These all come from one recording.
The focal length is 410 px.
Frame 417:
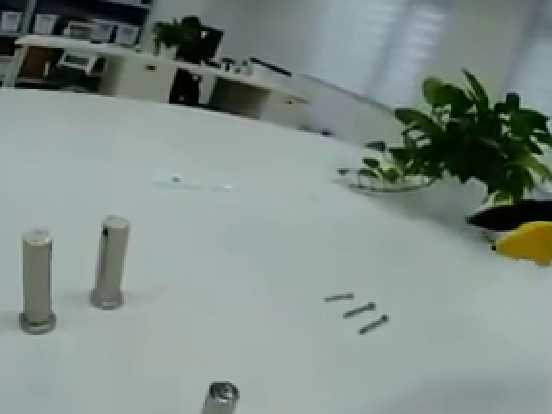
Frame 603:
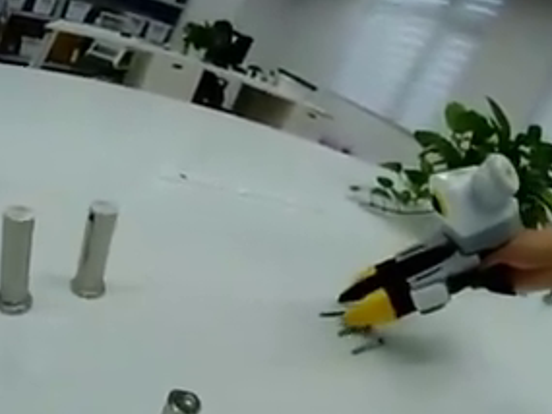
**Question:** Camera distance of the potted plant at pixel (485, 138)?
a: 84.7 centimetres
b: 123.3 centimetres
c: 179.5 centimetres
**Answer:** a: 84.7 centimetres

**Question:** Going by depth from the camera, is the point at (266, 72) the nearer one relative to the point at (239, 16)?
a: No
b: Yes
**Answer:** b: Yes

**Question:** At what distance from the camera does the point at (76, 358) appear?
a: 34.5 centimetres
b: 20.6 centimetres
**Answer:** b: 20.6 centimetres

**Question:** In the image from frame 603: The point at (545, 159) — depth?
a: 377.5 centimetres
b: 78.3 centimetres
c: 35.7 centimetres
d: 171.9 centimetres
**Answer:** b: 78.3 centimetres

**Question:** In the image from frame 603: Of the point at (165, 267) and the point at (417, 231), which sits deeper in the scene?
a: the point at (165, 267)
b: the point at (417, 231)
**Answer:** b: the point at (417, 231)

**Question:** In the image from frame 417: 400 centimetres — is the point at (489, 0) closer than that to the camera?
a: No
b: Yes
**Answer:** b: Yes

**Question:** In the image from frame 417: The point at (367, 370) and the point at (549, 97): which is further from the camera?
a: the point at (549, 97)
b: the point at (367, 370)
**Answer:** a: the point at (549, 97)

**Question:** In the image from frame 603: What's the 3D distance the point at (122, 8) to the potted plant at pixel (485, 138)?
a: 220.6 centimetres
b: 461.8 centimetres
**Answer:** b: 461.8 centimetres

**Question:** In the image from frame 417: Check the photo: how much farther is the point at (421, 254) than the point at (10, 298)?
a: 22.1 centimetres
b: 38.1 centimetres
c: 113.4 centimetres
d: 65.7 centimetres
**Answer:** b: 38.1 centimetres

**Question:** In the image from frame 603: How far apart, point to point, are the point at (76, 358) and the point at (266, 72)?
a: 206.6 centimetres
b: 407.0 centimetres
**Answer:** b: 407.0 centimetres

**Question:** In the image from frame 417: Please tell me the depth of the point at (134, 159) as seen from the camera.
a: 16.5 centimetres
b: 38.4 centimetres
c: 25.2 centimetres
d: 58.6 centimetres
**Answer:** d: 58.6 centimetres

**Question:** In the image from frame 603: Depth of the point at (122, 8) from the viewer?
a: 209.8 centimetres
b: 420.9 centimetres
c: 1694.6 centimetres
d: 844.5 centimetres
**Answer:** b: 420.9 centimetres

